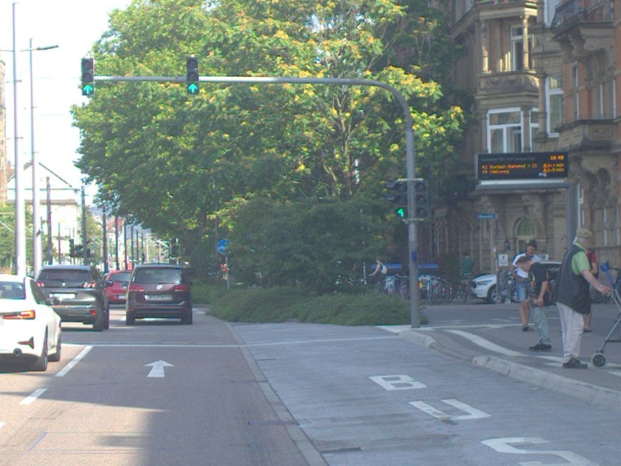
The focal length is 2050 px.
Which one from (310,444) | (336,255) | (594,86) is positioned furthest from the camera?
(594,86)

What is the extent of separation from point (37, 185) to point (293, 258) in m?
13.2

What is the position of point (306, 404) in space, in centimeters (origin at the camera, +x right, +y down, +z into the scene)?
(-4, 194, 2334)

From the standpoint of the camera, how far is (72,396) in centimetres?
2476

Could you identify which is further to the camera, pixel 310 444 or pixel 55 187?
pixel 55 187

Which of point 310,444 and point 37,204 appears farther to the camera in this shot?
point 37,204

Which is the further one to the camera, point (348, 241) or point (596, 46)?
point (596, 46)

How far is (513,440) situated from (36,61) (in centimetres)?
5010

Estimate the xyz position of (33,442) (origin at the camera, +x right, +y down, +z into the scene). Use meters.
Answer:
(-2.48, 1.87, 18.32)

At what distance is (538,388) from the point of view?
2393 cm

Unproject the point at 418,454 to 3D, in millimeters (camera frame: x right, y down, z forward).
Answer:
(872, 1776, 16586)

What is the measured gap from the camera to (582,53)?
210ft

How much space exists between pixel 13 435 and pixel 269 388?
315 inches

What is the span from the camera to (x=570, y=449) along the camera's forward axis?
53.5ft

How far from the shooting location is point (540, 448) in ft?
53.6

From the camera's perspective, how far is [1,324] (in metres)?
29.4

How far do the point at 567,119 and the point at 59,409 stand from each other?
48.4 m

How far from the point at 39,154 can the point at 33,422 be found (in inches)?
1796

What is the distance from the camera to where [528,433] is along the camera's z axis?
17.7m

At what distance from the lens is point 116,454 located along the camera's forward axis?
17131mm

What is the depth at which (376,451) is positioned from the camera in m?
17.0

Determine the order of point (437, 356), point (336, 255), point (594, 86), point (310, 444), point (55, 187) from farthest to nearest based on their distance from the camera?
point (55, 187) → point (594, 86) → point (336, 255) → point (437, 356) → point (310, 444)

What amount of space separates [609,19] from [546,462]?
1966 inches
